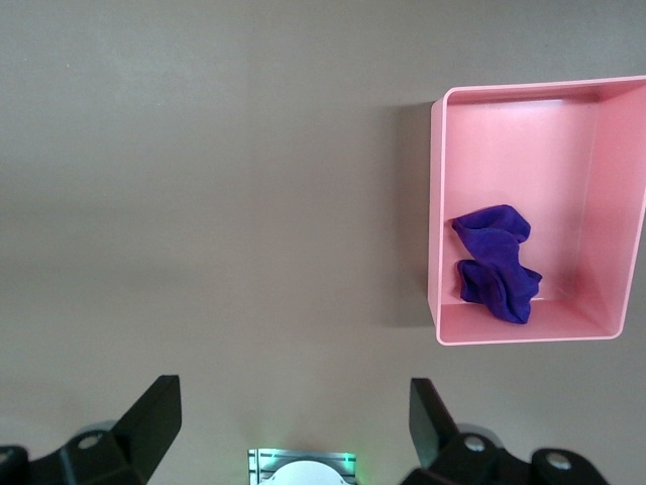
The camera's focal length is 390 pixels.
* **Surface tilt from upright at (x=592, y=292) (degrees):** 4 deg
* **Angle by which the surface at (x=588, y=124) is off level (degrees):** 2 deg
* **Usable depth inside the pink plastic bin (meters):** 0.097m
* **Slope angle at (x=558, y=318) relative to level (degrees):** 87 deg
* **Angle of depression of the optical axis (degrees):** 72 deg
